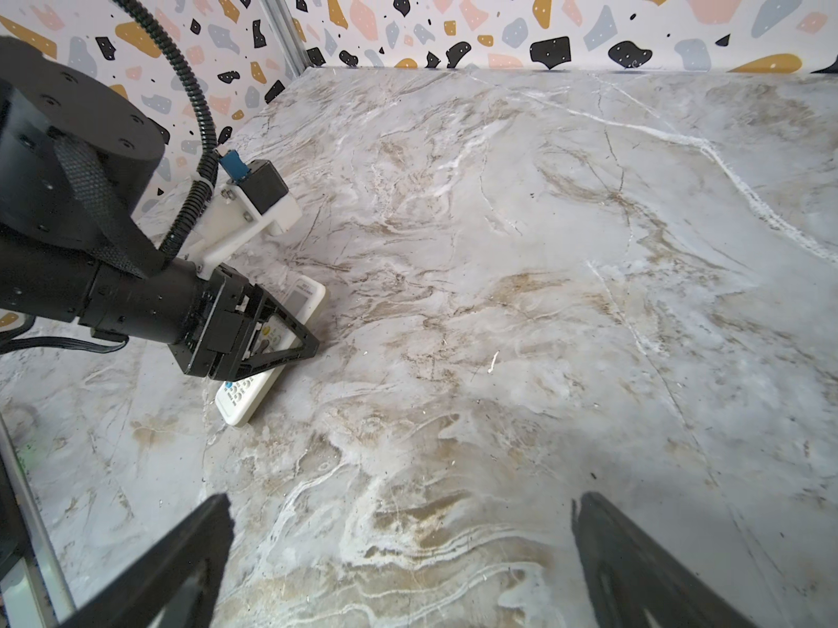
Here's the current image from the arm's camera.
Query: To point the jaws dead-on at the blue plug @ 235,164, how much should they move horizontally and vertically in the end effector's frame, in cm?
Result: 11.7 to the left / 6.1 up
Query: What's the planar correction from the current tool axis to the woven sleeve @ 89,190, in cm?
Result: 14.3 to the left / 6.0 up
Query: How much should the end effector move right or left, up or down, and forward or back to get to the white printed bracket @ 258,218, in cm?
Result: 10.5 to the left / 2.6 up / 20.2 forward
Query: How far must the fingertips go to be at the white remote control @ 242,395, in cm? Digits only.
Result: 24.3
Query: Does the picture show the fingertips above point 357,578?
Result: yes
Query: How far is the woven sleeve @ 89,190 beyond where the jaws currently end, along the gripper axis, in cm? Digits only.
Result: 10.9
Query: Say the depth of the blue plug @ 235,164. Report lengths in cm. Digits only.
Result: 25.1
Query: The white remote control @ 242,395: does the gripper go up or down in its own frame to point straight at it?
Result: down
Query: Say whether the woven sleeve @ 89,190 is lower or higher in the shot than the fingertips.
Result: higher
